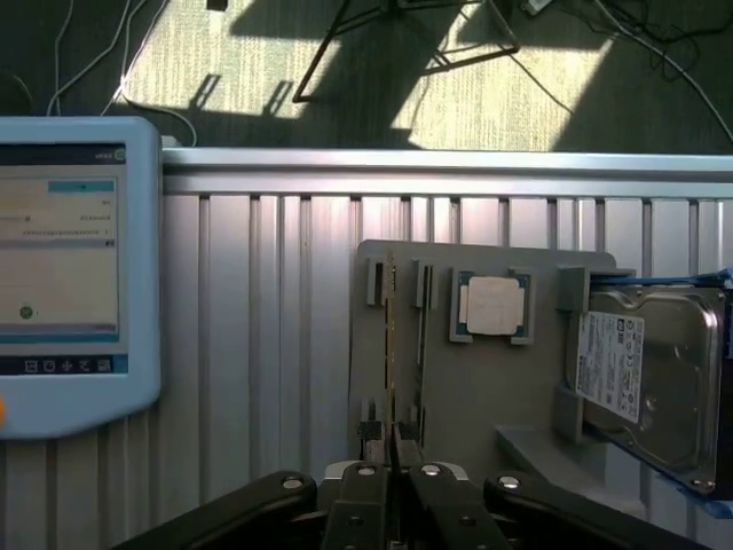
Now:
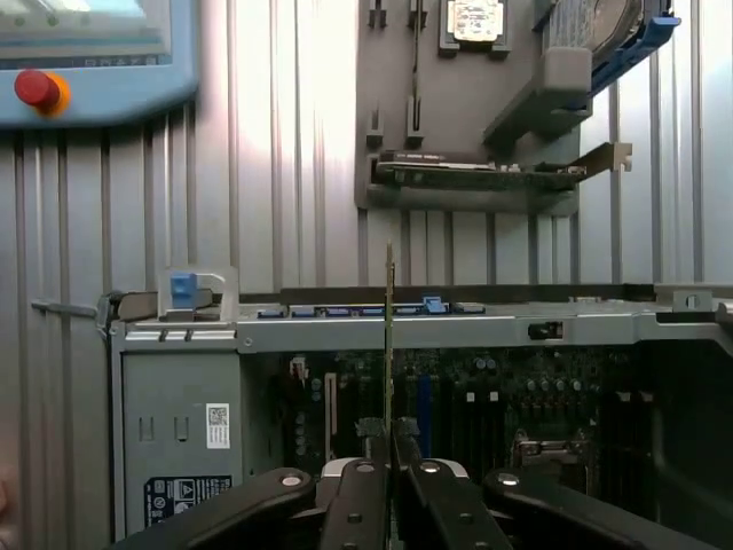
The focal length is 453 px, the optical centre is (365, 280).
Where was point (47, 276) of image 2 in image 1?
out of view
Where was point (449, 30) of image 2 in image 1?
[461, 320]
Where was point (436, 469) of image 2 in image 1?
on the gripper
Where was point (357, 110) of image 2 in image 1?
[351, 404]
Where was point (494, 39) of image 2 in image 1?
[513, 332]
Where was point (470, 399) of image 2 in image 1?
out of view
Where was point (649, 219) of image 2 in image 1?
[684, 526]
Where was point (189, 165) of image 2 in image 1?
[152, 460]
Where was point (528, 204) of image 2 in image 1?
hidden
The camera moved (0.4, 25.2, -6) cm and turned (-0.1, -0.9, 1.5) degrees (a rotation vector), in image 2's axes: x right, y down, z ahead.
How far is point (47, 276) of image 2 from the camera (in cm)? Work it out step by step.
Same point in image 1: out of view, so can't triangulate
Depth: about 41.3 cm
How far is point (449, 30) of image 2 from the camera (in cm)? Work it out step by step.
Same point in image 1: (461, 320)
Lens distortion: small
Corrected for the turn = (461, 320) rotated by (0.1, 0.9, -1.5) degrees = (469, 317)
Shift in y = 317 - 30 = 287 px
Pixels from centre = 317 - 280 = 37 px
Depth = (focal length * move down - pixels from centre * move ahead) / shift = (453 * 25.2 - 37 * (-6)) / 287 = (11415.6 - (-222)) / 287 = 11637.6 / 287 = 40.5 cm
